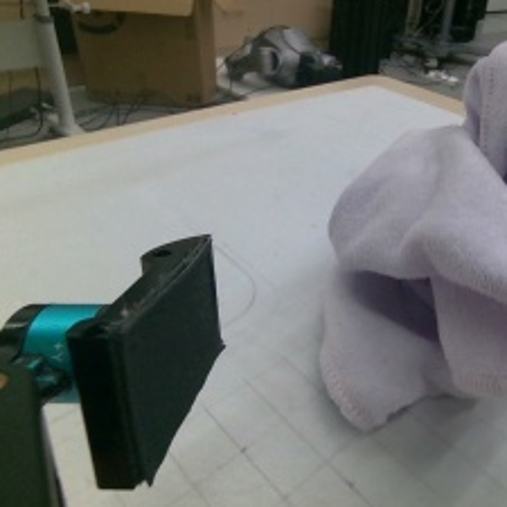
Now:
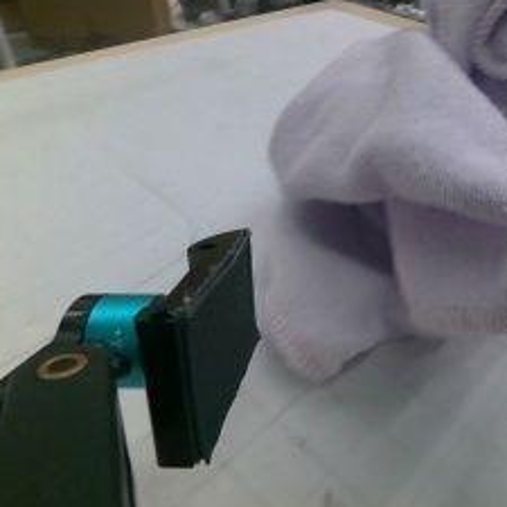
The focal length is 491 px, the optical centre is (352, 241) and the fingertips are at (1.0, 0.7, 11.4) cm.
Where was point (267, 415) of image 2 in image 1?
[319, 457]
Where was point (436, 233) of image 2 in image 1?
[472, 310]
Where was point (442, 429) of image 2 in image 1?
[475, 480]
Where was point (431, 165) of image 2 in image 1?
[467, 256]
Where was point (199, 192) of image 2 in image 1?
[259, 254]
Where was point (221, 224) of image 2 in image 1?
[280, 283]
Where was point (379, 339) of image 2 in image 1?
[421, 395]
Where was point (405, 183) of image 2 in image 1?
[447, 268]
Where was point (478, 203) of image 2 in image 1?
[503, 293]
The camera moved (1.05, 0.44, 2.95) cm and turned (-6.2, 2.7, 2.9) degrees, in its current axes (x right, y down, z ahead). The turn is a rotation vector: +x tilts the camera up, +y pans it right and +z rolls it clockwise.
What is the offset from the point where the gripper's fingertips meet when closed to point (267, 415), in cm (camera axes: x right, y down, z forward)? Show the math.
In image 1: (319, 457)
Lens distortion: small
Corrected for the turn = (319, 457) rotated by (6.2, -2.7, -2.9) degrees = (307, 399)
Disparity in x = 307 - 267 = 40 px
Pixels from centre = 307 - 352 = -45 px
Depth = (focal length × move right - pixels from centre × move ahead) / disparity = (491 × 1.05 - (-45) × 2.95) / 40 = (515.55 - (-132.75)) / 40 = 648.3 / 40 = 16.2 cm
Right of the camera = (x - centre x) × depth / focal length = (267 - 352) × 16.2 / 491 = -2.8 cm
Down from the camera = (y - centre y) × depth / focal length = (415 - 241) × 16.2 / 491 = 5.7 cm
From the fingertips = (right, down, depth) - fingertips = (-2.8, 5.7, 16.2) - (1.0, 0.7, 11.4) = (-3.8, 5.0, 4.8) cm
Between the fingers? no
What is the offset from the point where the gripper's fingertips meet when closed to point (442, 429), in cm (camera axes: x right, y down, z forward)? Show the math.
In image 1: (475, 480)
Lens distortion: small
Corrected for the turn = (475, 480) rotated by (6.2, -2.7, -2.9) degrees = (456, 410)
Disparity in y = 410 - 429 = -19 px
Pixels from centre = 410 - 241 = 169 px
Depth = (focal length × move down - pixels from centre × move ahead) / disparity = (491 × 0.44 - 169 × 2.95) / (-19) = (216.04 - 498.55) / (-19) = -282.51 / (-19) = 14.9 cm
Right of the camera = (x - centre x) × depth / focal length = (442 - 352) × 14.9 / 491 = 2.7 cm
Down from the camera = (y - centre y) × depth / focal length = (429 - 241) × 14.9 / 491 = 5.7 cm
From the fingertips = (right, down, depth) - fingertips = (2.7, 5.7, 14.9) - (1.0, 0.7, 11.4) = (1.7, 5.0, 3.5) cm
Between the fingers? no
